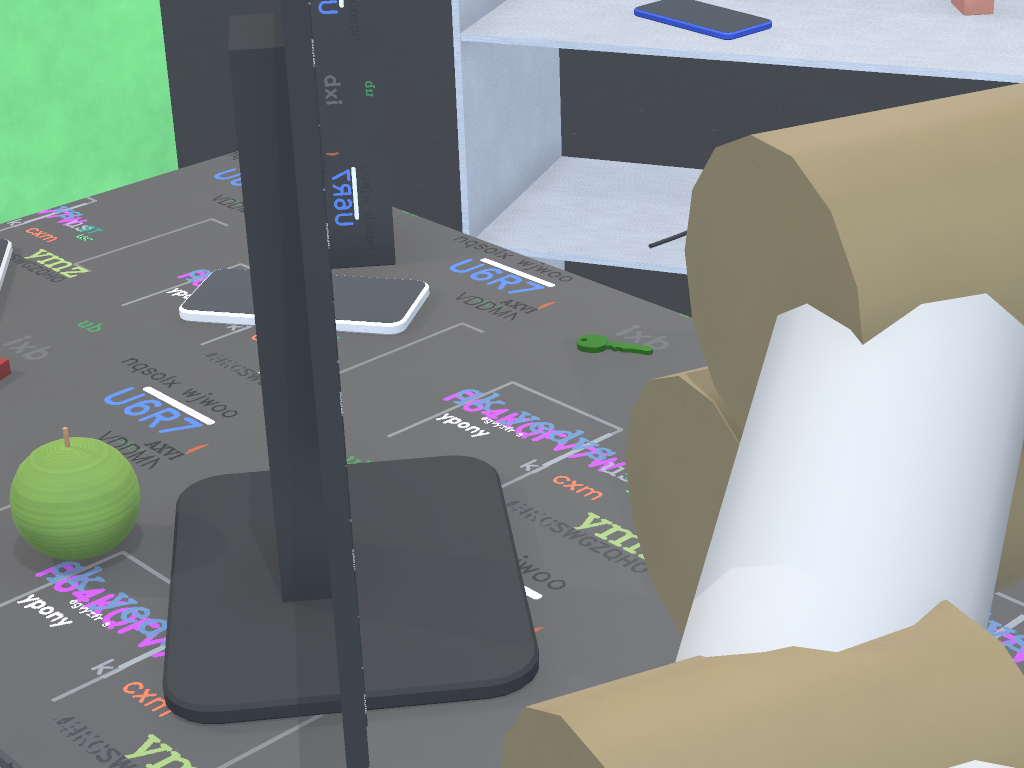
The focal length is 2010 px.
Q: Depth comparison between the monitor at (403, 510) and pixel (677, 327): which is farther?
A: pixel (677, 327)
Q: Distance of pixel (755, 651) from the lens, in centimetres?
A: 53.9
Q: From the camera, how far is the key at (604, 344), in centimetres?
A: 122.3
Q: What's the distance from my viewpoint to pixel (868, 389), in centimetres?
A: 58.7
Q: What is the distance between the camera and pixel (581, 114), in centimetres?
A: 360.2
